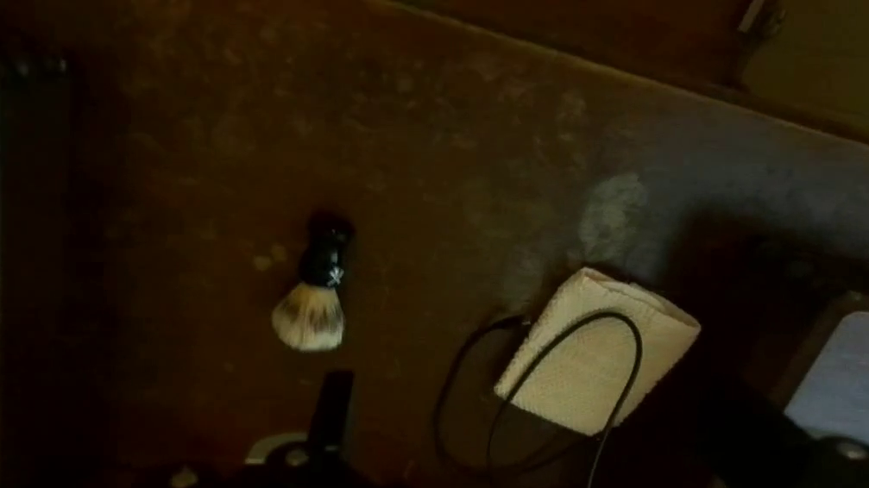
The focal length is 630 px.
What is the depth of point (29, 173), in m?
0.402
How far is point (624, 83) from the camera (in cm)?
45.9
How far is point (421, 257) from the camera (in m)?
0.512
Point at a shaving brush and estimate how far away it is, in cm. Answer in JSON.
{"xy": [309, 320], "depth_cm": 48.7}
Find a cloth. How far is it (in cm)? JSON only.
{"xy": [569, 393], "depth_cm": 54.9}
